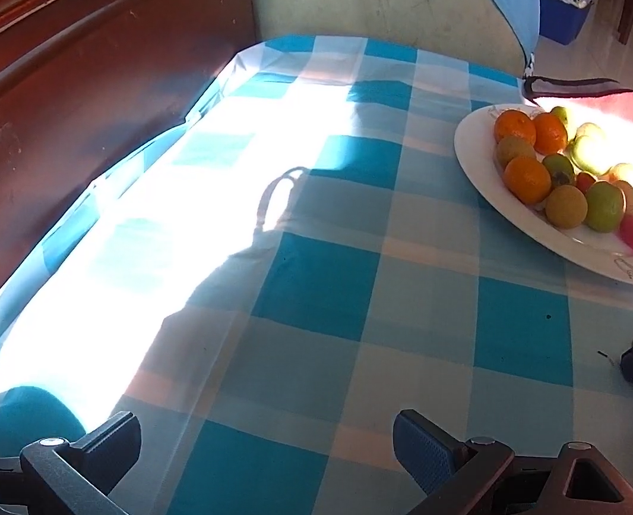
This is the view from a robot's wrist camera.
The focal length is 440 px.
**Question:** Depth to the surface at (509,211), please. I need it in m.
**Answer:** Approximately 0.245 m

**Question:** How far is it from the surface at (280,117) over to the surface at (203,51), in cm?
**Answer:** Approximately 10.5 cm

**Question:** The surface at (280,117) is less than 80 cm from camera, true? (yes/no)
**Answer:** Yes

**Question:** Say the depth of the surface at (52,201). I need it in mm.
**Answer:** Approximately 234 mm

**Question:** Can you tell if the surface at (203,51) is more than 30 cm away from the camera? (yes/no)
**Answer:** Yes

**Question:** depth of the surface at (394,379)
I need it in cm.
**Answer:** Approximately 19.2 cm

